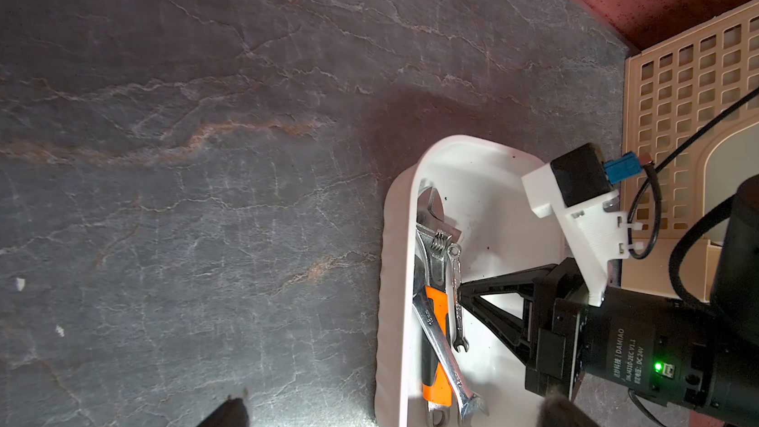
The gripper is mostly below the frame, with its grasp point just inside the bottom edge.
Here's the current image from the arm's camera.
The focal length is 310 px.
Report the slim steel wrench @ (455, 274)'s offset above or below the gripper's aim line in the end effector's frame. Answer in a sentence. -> It's 70 mm down in the gripper's frame.
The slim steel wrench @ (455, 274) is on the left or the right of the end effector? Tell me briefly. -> Should be right.
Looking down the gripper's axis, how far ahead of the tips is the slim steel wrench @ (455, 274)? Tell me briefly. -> 180 mm more.
